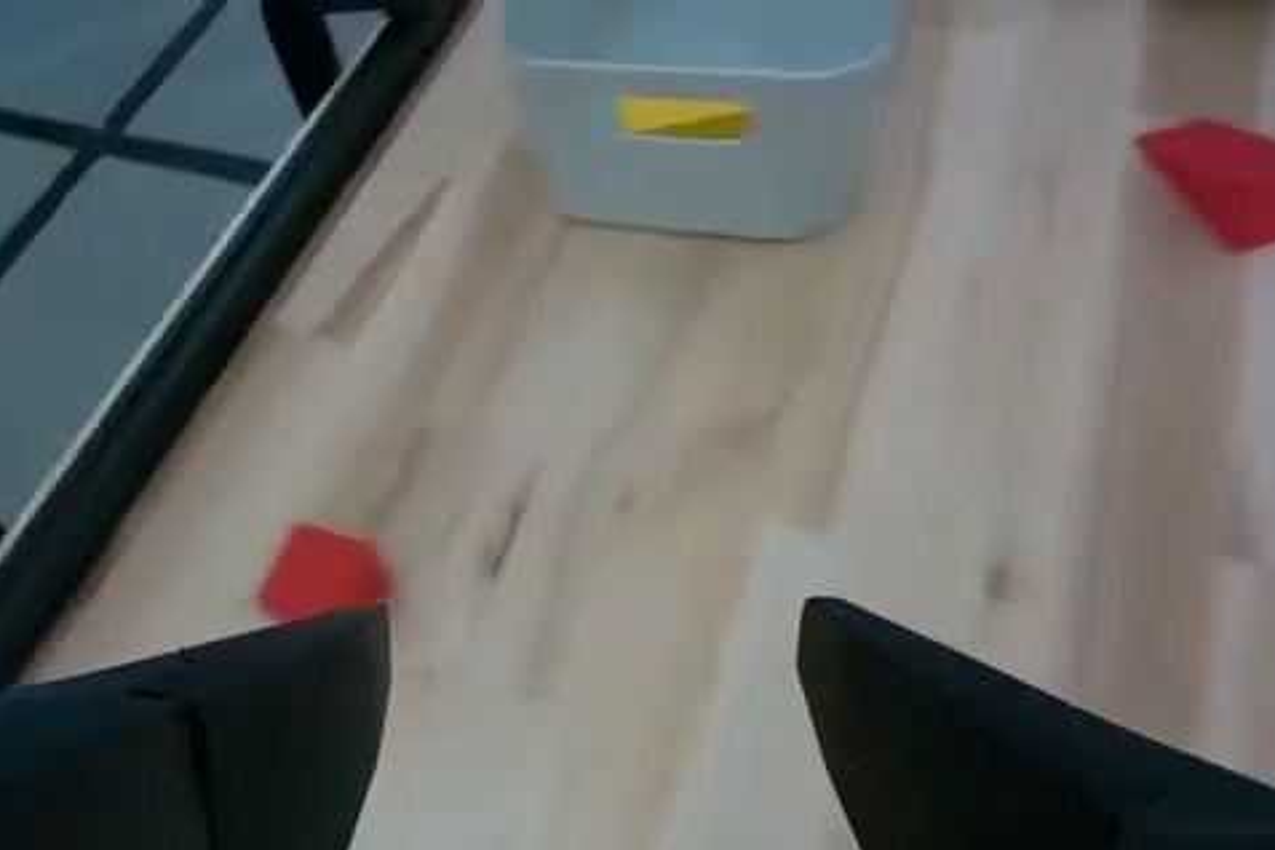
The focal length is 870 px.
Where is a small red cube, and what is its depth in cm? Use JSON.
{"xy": [322, 570], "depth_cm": 28.1}
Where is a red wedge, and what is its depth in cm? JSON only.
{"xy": [1241, 183], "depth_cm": 31.3}
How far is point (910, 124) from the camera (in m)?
0.36
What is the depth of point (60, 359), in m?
1.65
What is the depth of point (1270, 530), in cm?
26.0
